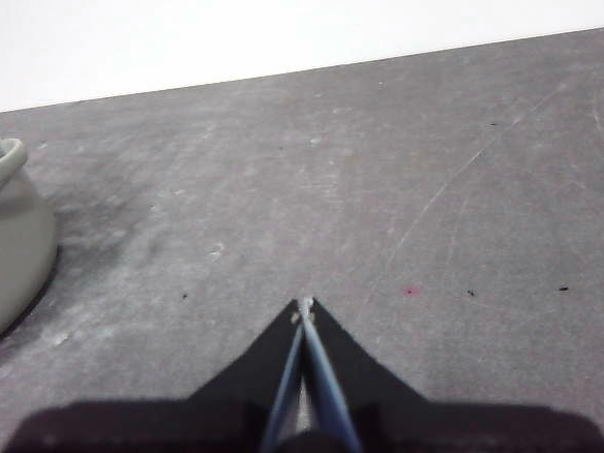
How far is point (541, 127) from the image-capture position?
44.6 centimetres

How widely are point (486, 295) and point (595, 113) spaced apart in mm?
283

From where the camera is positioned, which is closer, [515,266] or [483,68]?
[515,266]

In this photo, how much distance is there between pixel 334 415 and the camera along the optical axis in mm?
84

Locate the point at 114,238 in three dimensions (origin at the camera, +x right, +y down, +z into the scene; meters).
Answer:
(-0.169, 0.011, 0.421)

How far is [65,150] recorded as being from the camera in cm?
63.6

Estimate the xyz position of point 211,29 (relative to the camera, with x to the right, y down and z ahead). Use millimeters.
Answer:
(-145, -316, 747)

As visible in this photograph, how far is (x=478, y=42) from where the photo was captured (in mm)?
702

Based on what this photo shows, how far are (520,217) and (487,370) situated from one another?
14.1 centimetres

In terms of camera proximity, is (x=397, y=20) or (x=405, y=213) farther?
(x=397, y=20)

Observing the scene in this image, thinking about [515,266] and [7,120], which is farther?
[7,120]

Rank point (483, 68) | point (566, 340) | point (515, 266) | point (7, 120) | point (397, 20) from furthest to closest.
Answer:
point (7, 120)
point (397, 20)
point (483, 68)
point (515, 266)
point (566, 340)

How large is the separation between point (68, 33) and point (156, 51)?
0.497ft

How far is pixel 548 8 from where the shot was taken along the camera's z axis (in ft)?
2.170

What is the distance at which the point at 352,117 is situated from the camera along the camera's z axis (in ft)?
1.818

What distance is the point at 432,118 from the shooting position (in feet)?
1.672

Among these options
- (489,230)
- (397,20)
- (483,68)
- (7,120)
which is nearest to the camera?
(489,230)

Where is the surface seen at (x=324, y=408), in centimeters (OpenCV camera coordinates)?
(0.4, 3.7, 9.5)

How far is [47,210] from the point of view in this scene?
15.01 inches

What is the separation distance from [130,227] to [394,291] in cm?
25.7

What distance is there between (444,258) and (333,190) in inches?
5.31

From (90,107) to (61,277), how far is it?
50.5cm

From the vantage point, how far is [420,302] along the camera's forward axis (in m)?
0.290
